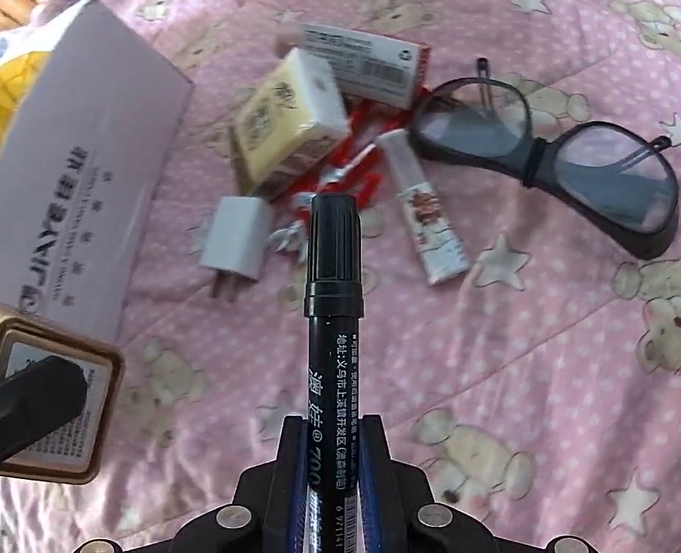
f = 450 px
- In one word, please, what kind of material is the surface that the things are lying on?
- Fabric
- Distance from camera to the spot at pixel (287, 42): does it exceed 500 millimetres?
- no
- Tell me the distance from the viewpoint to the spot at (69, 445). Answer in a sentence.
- Seen from the camera, the spot at (69, 445) lies at a depth of 111 millimetres.
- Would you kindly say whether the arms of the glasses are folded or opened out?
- Opened out
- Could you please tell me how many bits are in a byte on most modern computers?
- Eight bits
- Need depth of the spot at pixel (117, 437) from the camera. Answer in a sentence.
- Seen from the camera, the spot at pixel (117, 437) lies at a depth of 253 millimetres.
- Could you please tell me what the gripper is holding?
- A black marker
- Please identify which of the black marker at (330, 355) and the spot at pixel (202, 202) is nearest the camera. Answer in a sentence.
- Depth-wise, of the black marker at (330, 355) and the spot at pixel (202, 202), the nearer is the black marker at (330, 355).
